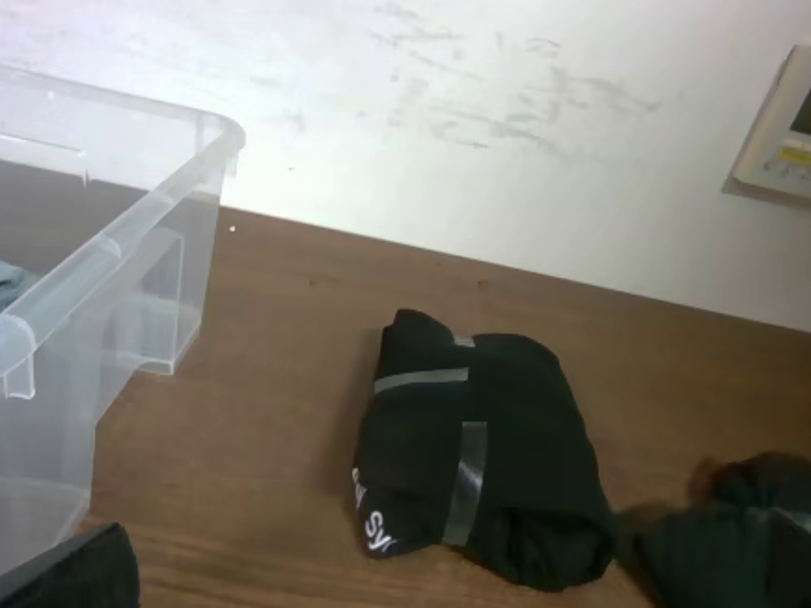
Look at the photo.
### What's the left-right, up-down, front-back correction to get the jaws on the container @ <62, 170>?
23.3 cm to the left / 0.7 cm up / 31.9 cm forward

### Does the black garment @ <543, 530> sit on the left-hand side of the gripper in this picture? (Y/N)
N

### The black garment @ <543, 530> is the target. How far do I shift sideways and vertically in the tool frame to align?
5.6 cm to the right / 13.2 cm down

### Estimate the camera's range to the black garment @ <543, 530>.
About 28.6 cm

